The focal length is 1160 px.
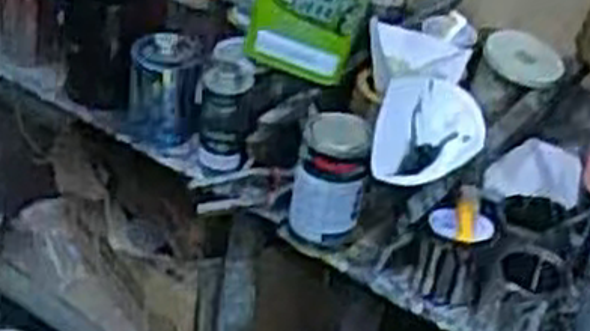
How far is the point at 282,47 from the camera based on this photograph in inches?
49.80

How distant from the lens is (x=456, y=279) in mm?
1135

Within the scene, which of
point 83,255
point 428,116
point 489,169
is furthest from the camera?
point 83,255

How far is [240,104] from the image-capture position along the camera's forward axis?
4.095 ft

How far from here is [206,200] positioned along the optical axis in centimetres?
120.2

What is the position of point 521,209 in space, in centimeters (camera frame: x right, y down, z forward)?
(23.4, 4.6, 122.6)

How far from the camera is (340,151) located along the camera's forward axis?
1.147 meters

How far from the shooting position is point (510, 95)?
1350 millimetres

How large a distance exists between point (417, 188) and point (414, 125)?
78 mm

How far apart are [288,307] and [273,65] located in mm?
329

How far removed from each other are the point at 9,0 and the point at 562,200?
659 millimetres

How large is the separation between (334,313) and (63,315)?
423 mm

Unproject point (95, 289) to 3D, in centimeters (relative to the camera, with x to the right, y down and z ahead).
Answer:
(-28.3, 17.6, 163.3)

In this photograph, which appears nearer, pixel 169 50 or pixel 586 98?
pixel 169 50

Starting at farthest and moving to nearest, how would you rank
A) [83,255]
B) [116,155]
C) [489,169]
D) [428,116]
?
[83,255] > [116,155] > [489,169] > [428,116]

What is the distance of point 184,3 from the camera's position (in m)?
1.309

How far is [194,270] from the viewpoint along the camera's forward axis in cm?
145.2

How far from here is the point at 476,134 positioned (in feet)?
3.787

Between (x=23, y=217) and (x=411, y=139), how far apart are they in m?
0.773

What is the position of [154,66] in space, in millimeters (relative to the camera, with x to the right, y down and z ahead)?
(-152, -106, 1254)

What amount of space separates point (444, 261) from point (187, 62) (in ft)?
1.170

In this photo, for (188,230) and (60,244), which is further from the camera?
(60,244)

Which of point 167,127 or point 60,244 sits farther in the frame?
point 60,244
